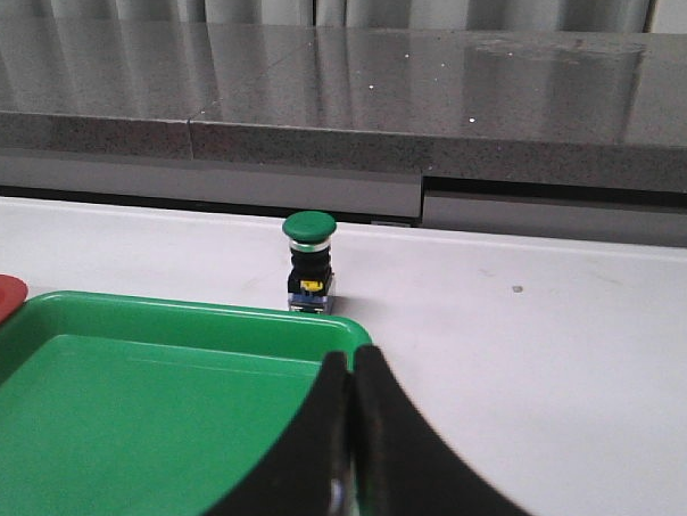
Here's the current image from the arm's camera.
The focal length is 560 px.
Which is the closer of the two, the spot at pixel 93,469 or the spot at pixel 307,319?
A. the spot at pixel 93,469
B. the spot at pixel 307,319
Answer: A
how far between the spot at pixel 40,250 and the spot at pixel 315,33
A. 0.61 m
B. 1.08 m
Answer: A
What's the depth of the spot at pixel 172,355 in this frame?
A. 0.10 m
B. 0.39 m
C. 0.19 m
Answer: B
